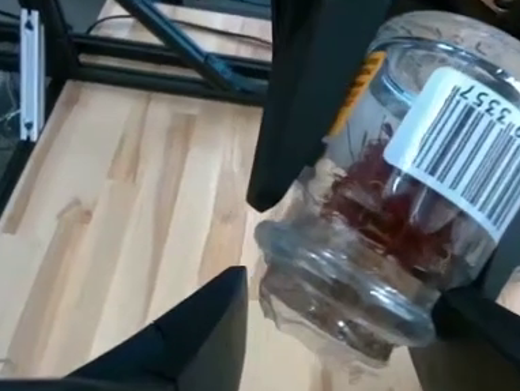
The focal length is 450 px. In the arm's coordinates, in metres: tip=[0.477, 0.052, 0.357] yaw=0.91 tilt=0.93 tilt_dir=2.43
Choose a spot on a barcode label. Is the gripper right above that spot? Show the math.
Barcode label: pixel (467, 146)
Going straight down, the gripper lands at: (334, 290)
Offset right in the image ~ 0.014 m
Offset up in the image ~ 0.005 m
Image right, in the arm's axes = (cos(yaw), sin(yaw)) = (cos(0.91), sin(0.91)) = (0.614, 0.790)
Image up, in the arm's axes = (-sin(yaw), cos(yaw)) = (-0.790, 0.614)
Move = offset right * image right + offset up * image up = 0.014 * (0.614, 0.790) + 0.005 * (-0.790, 0.614) = (0.005, 0.014) m
Goal = tip + move = (0.477, 0.052) + (0.005, 0.014) = (0.482, 0.066) m
Length of the move = sqrt(0.005**2 + 0.014**2) = 0.015 m
Lined up (within 0.02 m)? 0.015 < 0.02, so yes
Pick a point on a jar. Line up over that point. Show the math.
Jar: pixel (455, 119)
Going straight down, the gripper lands at: (334, 290)
Offset right in the image ~ 0.012 m
Offset up in the image ~ 0.008 m
Image right, in the arm's axes = (cos(yaw), sin(yaw)) = (cos(0.91), sin(0.91)) = (0.614, 0.790)
Image up, in the arm's axes = (-sin(yaw), cos(yaw)) = (-0.790, 0.614)
Move = offset right * image right + offset up * image up = 0.012 * (0.614, 0.790) + 0.008 * (-0.790, 0.614) = (0.001, 0.014) m
Goal = tip + move = (0.477, 0.052) + (0.001, 0.014) = (0.478, 0.066) m
Length of the move = sqrt(0.001**2 + 0.014**2) = 0.014 m
Lined up to begin with (within 0.02 m)? 0.014 < 0.02, so yes
